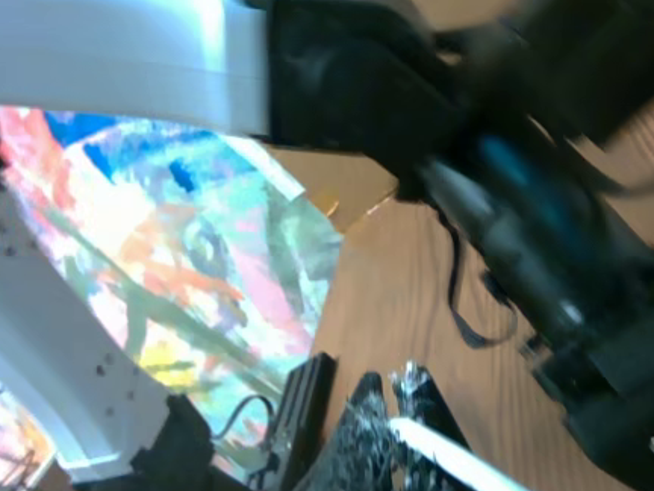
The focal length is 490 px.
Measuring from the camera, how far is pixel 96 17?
0.177 metres

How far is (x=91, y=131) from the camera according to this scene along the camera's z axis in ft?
2.995

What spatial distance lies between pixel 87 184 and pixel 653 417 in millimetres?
1016

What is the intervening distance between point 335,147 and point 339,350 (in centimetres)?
44.5

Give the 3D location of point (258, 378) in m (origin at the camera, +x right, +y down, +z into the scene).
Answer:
(-0.159, 0.313, 1.194)

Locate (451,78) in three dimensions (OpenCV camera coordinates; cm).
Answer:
(4.7, -6.2, 17.8)

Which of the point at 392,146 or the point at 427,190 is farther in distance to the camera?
the point at 427,190

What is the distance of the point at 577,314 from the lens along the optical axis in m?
0.169

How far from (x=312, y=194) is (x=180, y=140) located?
0.811ft

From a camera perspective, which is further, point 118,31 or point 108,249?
point 108,249

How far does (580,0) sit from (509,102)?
4.2 centimetres

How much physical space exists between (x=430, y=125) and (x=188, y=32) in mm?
90

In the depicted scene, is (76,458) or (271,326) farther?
(271,326)

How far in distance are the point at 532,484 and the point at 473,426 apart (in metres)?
0.071

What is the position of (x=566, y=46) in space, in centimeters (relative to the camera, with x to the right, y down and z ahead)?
(8.6, -7.1, 16.5)

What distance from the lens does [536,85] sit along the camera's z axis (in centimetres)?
17.4

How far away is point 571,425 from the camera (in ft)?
0.498

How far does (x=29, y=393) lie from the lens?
306 mm

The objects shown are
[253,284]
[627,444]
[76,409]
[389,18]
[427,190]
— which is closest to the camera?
[627,444]

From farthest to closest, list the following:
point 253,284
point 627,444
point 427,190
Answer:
point 253,284 → point 427,190 → point 627,444

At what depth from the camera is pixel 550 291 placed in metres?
0.176

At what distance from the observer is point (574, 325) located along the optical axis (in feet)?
0.555

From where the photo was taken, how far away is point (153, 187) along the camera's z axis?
0.959 meters
